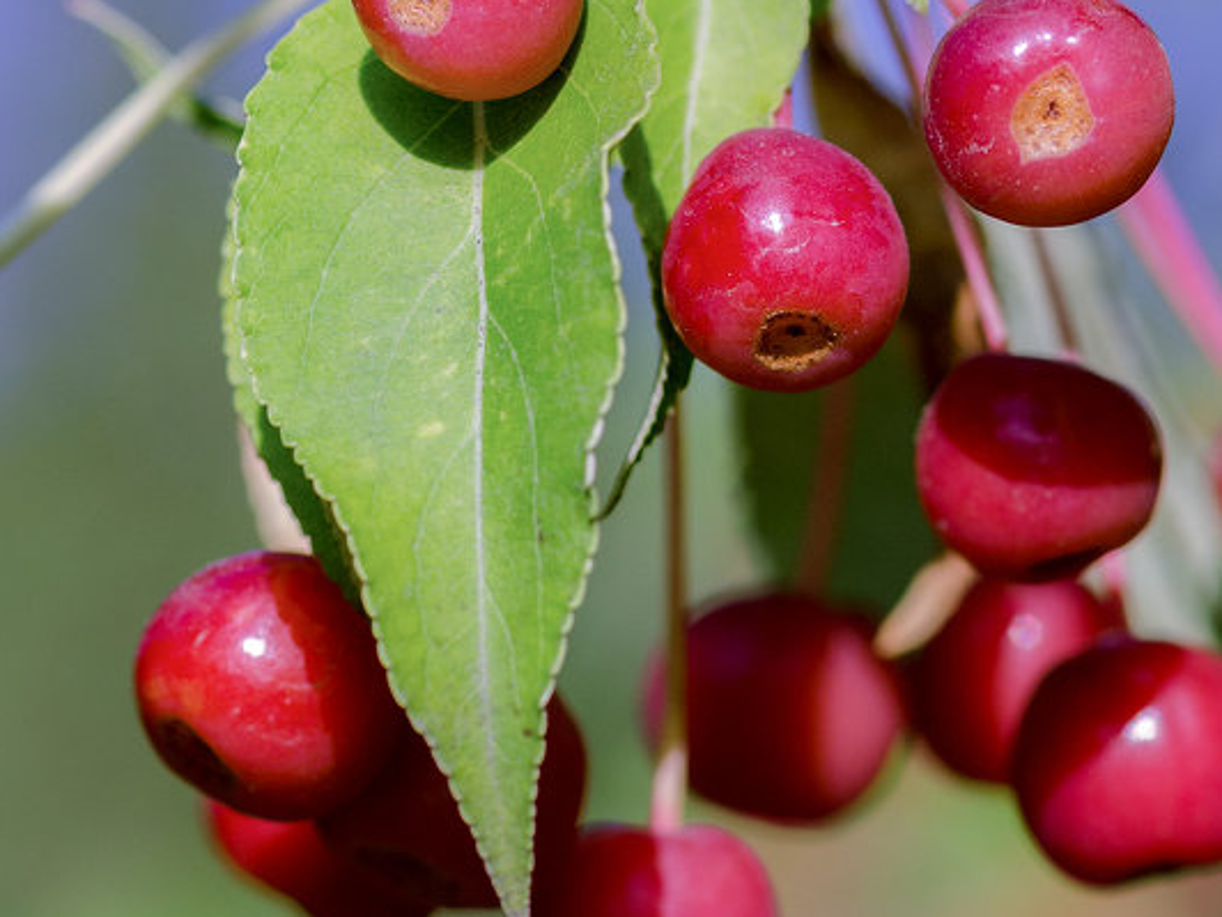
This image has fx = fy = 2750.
<question>Tell me the distance between the fruit stem seen at (678, 646) and the dark red crabapple seen at (1147, 761). Use mm.</question>
<answer>Approximately 24mm.</answer>
<question>need width of the ripe red fruit seen at (265, 688)
Use mm.</question>
<answer>Approximately 12mm.</answer>
<question>Depth reading at the ripe red fruit seen at (265, 688)? Use mm.</question>
<answer>Approximately 118mm.</answer>
